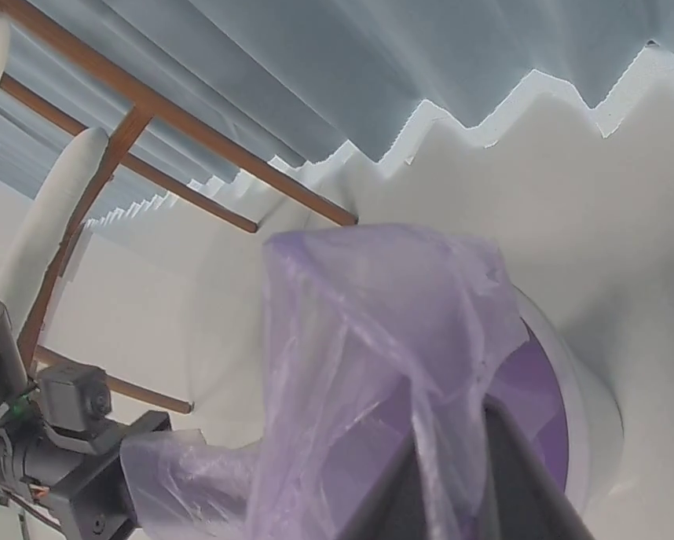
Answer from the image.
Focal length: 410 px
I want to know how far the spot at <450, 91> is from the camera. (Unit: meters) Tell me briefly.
The range from the camera to the spot at <450, 91> is 0.516 meters.
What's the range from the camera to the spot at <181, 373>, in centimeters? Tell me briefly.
Looking through the camera, the spot at <181, 373> is about 101.8 centimeters away.
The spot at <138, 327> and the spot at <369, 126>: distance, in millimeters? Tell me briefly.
The distance from the spot at <138, 327> to the spot at <369, 126> is 1076 millimeters.
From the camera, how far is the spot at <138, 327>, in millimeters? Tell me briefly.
Measured from the camera, the spot at <138, 327> is 1345 millimeters away.
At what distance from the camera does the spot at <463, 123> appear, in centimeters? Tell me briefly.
The spot at <463, 123> lies at roughly 56.4 centimeters from the camera.
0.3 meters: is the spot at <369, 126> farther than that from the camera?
yes
